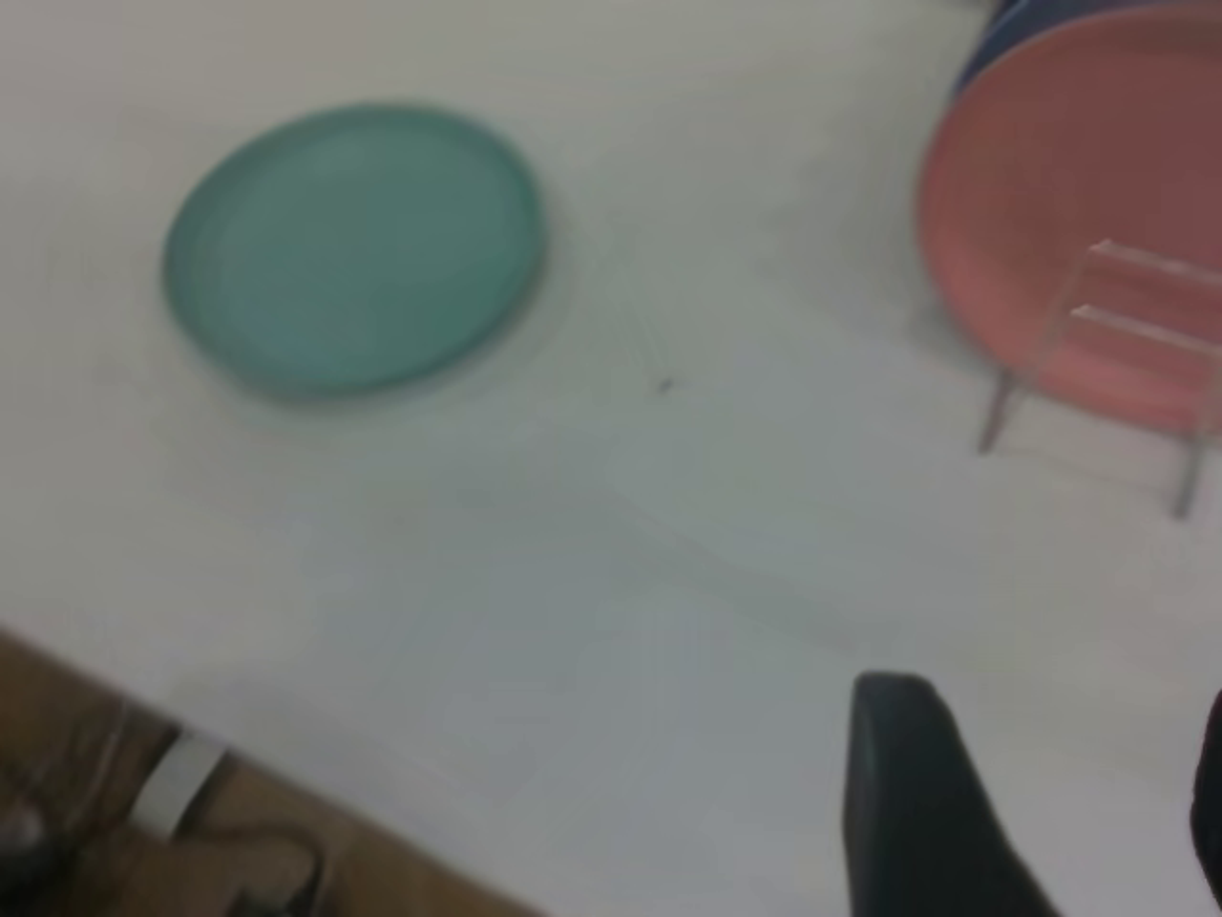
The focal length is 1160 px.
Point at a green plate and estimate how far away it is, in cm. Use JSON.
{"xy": [354, 249], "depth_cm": 63.9}
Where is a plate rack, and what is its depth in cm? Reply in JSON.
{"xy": [1127, 323], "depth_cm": 51.8}
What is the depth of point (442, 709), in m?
0.49
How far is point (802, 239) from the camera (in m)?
0.61
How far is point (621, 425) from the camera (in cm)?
56.1
